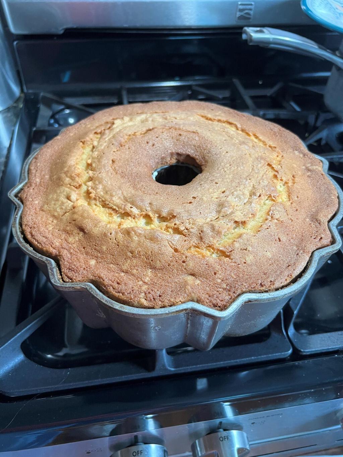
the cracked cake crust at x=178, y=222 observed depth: 14.0 inches
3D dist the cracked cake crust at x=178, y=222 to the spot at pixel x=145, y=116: 5.4 inches
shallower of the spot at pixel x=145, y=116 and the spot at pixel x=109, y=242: the spot at pixel x=109, y=242
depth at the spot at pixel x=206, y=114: 17.7 inches
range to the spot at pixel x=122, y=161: 15.5 inches
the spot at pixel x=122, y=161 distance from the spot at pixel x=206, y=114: 4.2 inches
